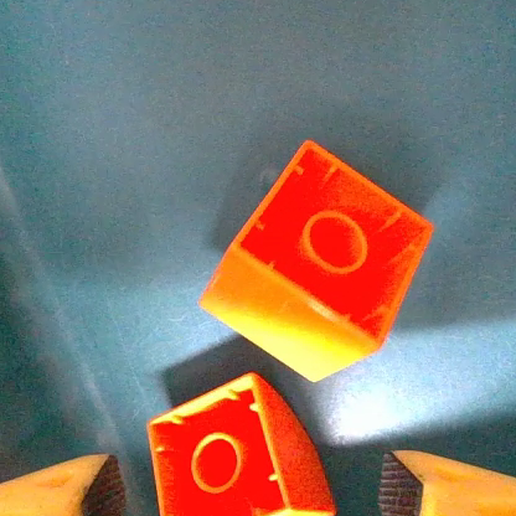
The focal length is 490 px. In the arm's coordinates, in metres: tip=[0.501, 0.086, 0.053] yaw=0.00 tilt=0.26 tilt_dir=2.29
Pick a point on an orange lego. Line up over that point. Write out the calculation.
Orange lego: at (310, 282)
Where the gripper would land: (263, 433)
Error right in the image ≈ 0.010 m
Error up in the image ≈ 0.037 m
Image right, in the arm's axes = (cos(yaw), sin(yaw)) = (cos(0.00), sin(0.00)) = (1.000, 0.000)
Image up, in the arm's axes = (-sin(yaw), cos(yaw)) = (0.000, 1.000)
Move = error right · image right + error up · image up = 0.010 · (1.000, 0.000) + 0.037 · (0.000, 1.000) = (0.010, 0.037) m
Target = tip + move = (0.501, 0.086) + (0.010, 0.037) = (0.511, 0.123) m
Distance to move = √(0.010² + 0.037²) = 0.038 m
Lined up before moving (within 0.02 m)? 0.038 ≥ 0.02, so no
